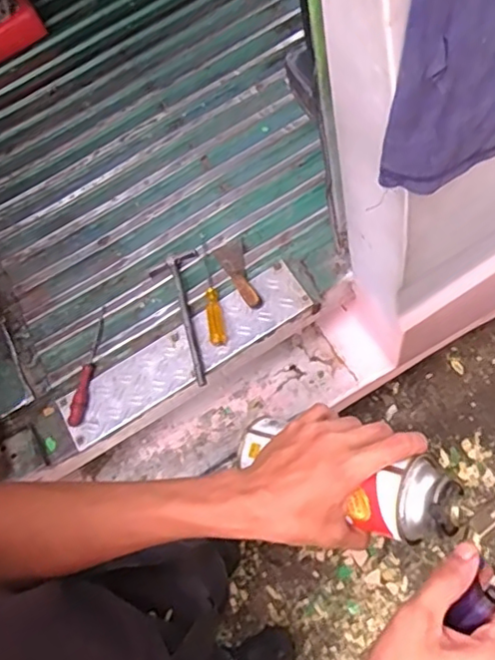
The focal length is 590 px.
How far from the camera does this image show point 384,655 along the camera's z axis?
14.86 inches

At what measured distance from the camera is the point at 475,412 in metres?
1.427

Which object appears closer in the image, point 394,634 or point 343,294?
point 394,634

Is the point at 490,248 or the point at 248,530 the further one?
the point at 490,248

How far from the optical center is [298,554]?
136.9 centimetres

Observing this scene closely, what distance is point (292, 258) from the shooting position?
105.3 centimetres

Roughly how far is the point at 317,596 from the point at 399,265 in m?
0.871

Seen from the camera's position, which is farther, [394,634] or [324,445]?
[324,445]

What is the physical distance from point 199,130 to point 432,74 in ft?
2.601

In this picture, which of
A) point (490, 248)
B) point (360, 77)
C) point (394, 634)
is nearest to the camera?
point (394, 634)

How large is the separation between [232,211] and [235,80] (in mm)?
339

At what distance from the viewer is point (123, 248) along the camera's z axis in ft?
3.713

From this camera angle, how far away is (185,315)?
3.454 feet

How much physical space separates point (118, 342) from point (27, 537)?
633 mm

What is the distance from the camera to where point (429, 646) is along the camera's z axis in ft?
1.232

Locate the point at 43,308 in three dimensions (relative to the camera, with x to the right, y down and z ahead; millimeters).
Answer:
(-384, -44, 1106)

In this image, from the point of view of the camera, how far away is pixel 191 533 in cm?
45.3

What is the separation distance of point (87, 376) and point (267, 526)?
0.654m

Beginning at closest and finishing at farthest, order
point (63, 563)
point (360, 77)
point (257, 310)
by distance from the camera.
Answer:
point (63, 563) < point (360, 77) < point (257, 310)

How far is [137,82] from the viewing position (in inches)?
50.30

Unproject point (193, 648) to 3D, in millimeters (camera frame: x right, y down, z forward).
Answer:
(-43, 246, 490)

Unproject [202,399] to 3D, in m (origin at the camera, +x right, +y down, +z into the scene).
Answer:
(-0.092, 0.133, 1.205)

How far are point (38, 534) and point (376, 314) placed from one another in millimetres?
811
